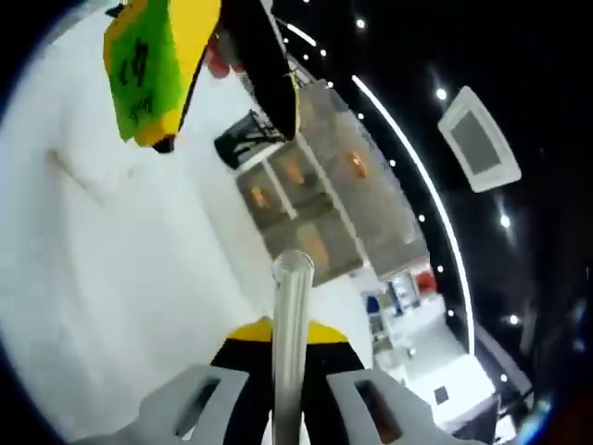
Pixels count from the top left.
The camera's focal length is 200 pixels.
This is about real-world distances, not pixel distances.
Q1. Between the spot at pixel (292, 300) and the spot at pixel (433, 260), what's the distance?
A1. Close to 5659mm.

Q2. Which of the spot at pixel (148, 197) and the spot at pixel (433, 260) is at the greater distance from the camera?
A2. The spot at pixel (433, 260) is further.

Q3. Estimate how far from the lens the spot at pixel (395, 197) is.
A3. Somewhere near 158mm.

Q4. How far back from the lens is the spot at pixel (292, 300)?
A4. 67mm or so.

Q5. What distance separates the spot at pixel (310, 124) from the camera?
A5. Depth: 180mm.

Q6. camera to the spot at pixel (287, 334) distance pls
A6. The camera is 61mm from the spot at pixel (287, 334).

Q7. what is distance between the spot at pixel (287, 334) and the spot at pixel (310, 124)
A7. The distance is about 187mm.

